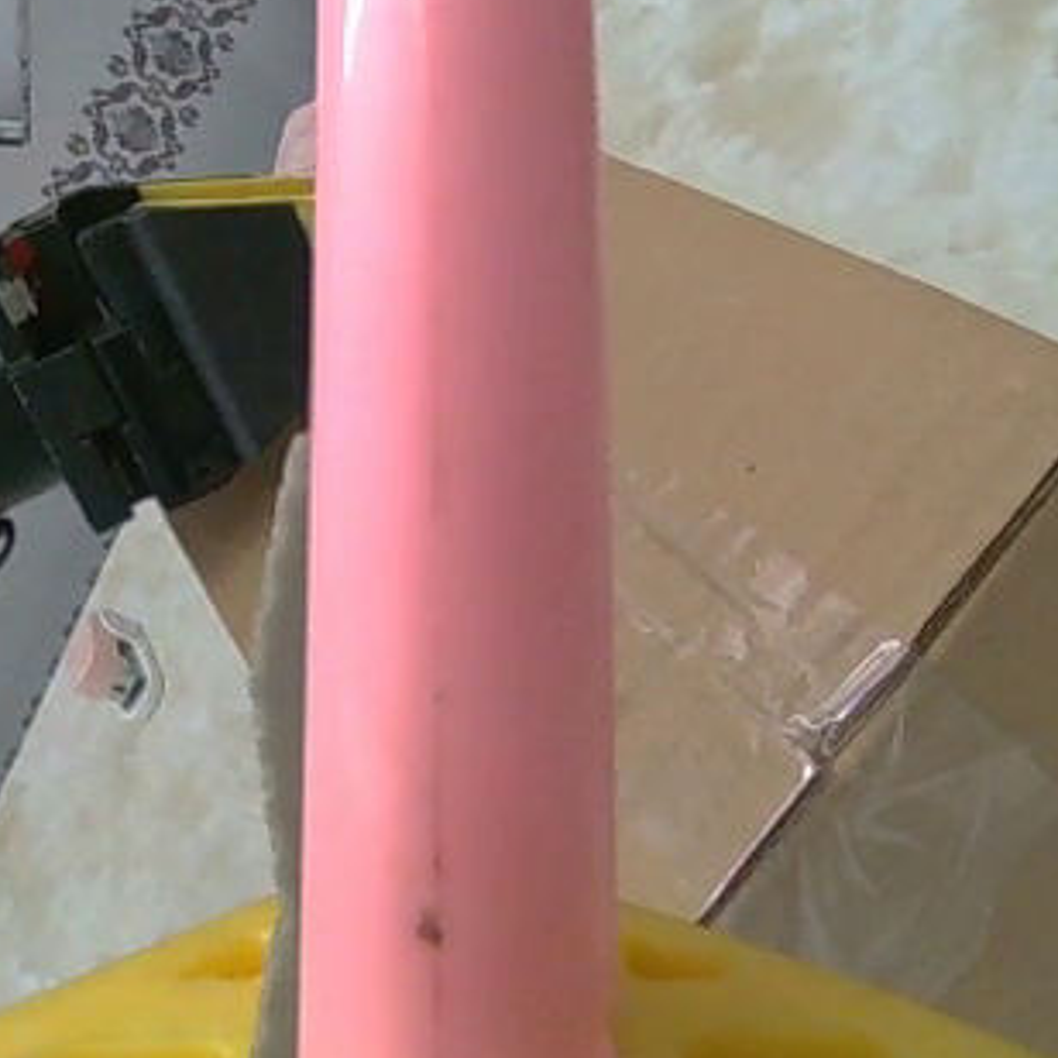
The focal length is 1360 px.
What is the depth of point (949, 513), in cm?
18.2
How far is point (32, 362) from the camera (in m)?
0.29
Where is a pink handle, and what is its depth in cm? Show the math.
Position in the image: (462, 784)
Opposite edges: (316, 437), (605, 442)
Size in pixels = √((605 - 316)² + (442 - 437)²) = 289 px
Physical size ≈ 1.2 cm
Distance from the camera = focal length × physical size / size in pixels = 1360 × 1.2 / 289 = 5.6 cm
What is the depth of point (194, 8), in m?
0.90
